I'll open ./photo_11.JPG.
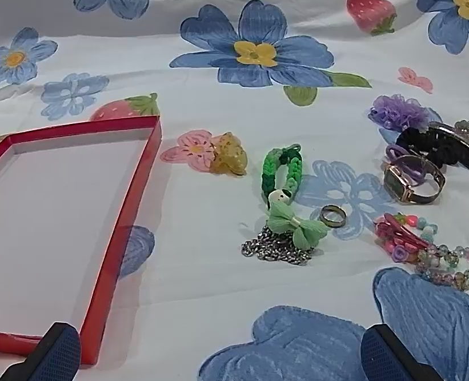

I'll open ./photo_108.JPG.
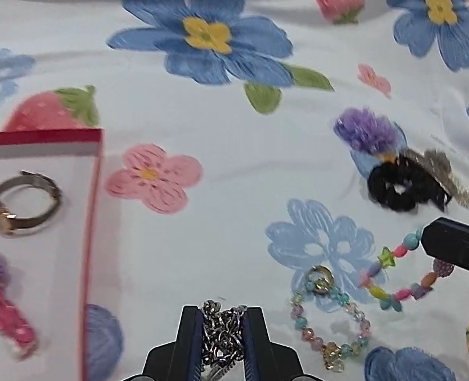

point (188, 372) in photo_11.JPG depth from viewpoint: 6.5 in
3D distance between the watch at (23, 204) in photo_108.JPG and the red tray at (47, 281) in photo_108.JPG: 3.0 in
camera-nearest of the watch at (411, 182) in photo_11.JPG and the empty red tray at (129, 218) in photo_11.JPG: the empty red tray
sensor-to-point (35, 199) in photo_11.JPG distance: 12.1 in
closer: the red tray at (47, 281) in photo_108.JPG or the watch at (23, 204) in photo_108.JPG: the red tray
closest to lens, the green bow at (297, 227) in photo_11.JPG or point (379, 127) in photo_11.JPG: the green bow at (297, 227) in photo_11.JPG
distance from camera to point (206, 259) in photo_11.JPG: 9.5 in
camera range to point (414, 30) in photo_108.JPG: 23.8 in
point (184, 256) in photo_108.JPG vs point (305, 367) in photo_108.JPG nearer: point (305, 367) in photo_108.JPG
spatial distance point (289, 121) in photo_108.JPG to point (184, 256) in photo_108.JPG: 8.7 in
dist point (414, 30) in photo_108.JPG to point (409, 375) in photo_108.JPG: 25.9 in
